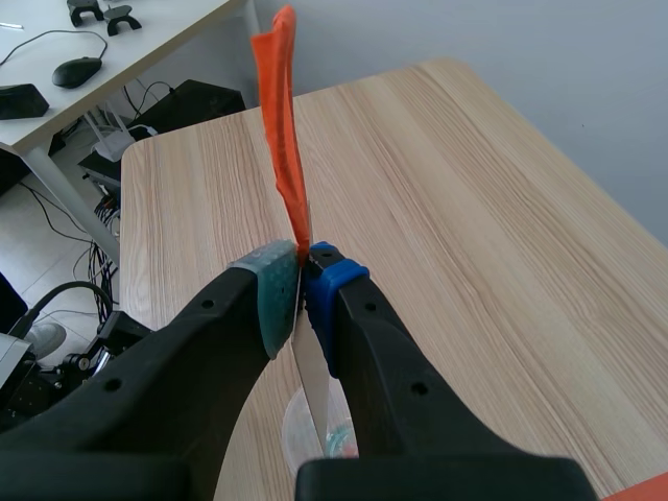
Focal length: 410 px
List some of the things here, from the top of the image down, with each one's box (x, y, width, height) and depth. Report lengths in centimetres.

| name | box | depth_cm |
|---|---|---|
| black computer mouse | [52, 57, 50, 32] | 76.8 |
| black plastic part | [0, 84, 49, 36] | 70.2 |
| white router | [84, 101, 51, 61] | 105.7 |
| black plastic part | [97, 311, 55, 45] | 34.0 |
| black plastic part | [0, 351, 57, 82] | 30.5 |

